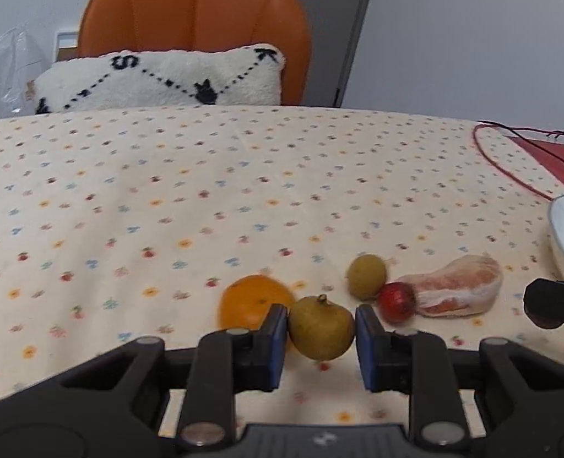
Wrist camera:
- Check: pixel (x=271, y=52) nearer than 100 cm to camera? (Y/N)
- Y.
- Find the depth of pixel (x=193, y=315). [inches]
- The camera sees pixel (x=193, y=315) at a depth of 8.5 in.
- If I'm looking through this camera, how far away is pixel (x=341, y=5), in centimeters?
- Pixel (x=341, y=5) appears at a camera distance of 168.6 cm.
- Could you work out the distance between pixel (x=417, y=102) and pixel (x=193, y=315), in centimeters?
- Taking depth into account, pixel (x=417, y=102) and pixel (x=193, y=315) are 146.1 cm apart.
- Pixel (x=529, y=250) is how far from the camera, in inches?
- Relative to the camera, pixel (x=529, y=250) sits at a depth of 12.4 in.
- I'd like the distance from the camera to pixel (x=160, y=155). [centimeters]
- Looking through the camera, pixel (x=160, y=155) is about 34.0 cm away.
